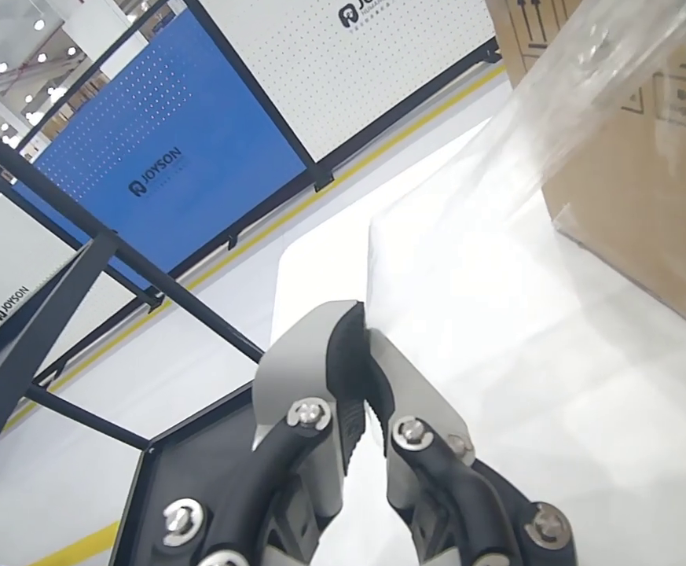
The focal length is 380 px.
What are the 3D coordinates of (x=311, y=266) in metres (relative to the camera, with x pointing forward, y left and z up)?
(0.428, 0.034, 0.018)

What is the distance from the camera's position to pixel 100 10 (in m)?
3.06

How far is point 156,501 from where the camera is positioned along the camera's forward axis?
63.9 centimetres

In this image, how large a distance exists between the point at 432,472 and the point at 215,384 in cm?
162.0

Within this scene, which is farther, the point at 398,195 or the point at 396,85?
the point at 396,85

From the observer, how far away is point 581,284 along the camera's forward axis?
0.22 metres

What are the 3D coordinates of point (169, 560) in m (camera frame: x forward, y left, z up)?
(0.061, 0.032, -0.050)

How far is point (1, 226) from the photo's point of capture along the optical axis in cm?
222.4

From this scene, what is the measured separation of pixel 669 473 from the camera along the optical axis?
0.13 m

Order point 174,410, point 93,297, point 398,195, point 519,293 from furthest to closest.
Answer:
point 93,297 > point 174,410 > point 398,195 > point 519,293

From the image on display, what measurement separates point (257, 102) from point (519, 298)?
2203mm

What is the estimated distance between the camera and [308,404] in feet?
0.29

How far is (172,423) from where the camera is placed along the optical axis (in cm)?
152.3

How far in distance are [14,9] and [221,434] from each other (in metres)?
4.57

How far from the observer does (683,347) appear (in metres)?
0.16

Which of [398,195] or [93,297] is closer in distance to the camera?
[398,195]

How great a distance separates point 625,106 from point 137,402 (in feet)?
6.99

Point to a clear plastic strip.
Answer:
(601, 73)
